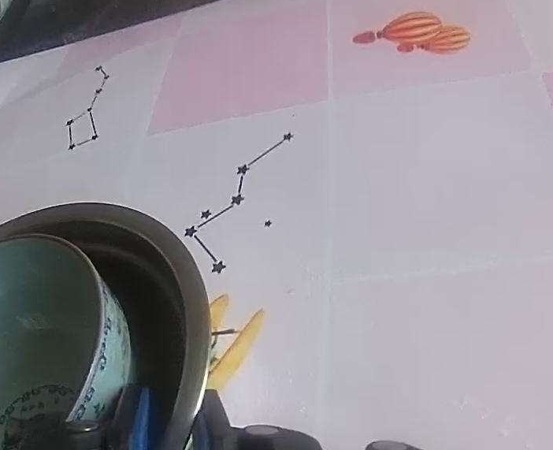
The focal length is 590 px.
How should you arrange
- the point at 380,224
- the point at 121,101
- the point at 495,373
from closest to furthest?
the point at 495,373
the point at 380,224
the point at 121,101

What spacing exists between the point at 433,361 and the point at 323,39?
0.190 m

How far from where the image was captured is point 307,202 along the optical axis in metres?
0.242

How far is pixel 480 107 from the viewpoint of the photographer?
0.244 meters

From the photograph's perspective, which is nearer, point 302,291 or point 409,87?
point 302,291

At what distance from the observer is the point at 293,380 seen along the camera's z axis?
0.197m

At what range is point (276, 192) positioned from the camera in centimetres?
25.1

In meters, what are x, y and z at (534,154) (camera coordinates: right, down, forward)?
(0.105, -0.029, 0.221)

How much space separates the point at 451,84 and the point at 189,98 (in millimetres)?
139

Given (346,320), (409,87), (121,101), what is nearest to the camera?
(346,320)

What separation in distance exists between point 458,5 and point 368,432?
225mm

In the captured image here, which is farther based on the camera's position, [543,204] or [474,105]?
[474,105]

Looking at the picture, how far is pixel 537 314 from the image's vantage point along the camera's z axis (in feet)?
0.602

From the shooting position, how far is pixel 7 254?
0.614ft

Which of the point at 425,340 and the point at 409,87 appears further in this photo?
the point at 409,87

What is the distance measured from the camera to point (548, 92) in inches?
9.37

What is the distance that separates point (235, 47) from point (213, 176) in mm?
100

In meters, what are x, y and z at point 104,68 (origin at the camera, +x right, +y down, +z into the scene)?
(-0.110, -0.104, 0.366)

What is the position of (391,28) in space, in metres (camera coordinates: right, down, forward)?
(0.063, -0.102, 0.295)

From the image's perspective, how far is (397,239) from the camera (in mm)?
219

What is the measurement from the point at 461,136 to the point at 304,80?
8.9 centimetres

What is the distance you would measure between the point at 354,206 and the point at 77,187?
150mm

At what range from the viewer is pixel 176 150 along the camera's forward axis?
0.289 m
